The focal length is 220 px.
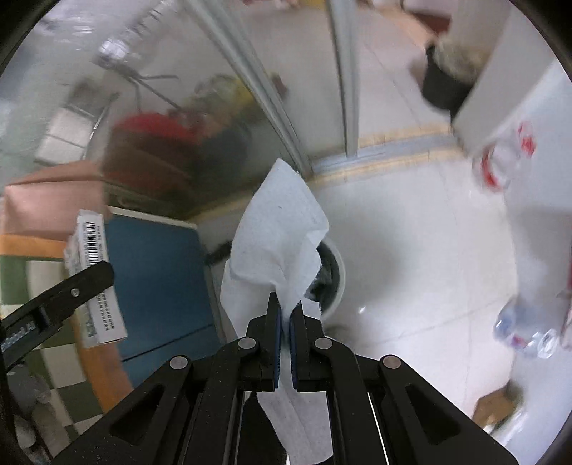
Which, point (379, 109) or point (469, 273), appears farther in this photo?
point (379, 109)

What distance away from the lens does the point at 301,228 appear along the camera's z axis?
0.128 m

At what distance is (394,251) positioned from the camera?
68.1 cm

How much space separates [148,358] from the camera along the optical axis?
408 mm

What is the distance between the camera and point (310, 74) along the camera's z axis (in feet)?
1.151

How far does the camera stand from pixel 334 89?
403mm

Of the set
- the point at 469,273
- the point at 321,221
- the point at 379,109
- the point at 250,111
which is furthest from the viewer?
the point at 379,109

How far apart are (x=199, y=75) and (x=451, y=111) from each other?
0.943 m

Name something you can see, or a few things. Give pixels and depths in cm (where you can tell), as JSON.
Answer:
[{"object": "white paper tissue", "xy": [275, 236], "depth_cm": 12.7}, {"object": "blue panel", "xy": [161, 279], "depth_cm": 53.9}, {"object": "dark liner", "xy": [334, 275]}, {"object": "black bin", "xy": [443, 86], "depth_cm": 50.3}, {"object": "frosted glass partition", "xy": [172, 118]}]

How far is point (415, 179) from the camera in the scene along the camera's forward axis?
668 mm

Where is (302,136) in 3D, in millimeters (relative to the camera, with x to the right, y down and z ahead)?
(54, -305, 585)

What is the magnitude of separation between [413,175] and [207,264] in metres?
0.839

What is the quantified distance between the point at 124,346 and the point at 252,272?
456 mm

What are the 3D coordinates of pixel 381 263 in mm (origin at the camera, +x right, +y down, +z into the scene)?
(326, 68, 692)

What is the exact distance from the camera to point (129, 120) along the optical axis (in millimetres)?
308

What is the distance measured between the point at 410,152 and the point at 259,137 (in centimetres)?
55.9

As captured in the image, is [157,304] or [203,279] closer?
[157,304]

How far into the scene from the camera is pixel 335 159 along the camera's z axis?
28.87 inches
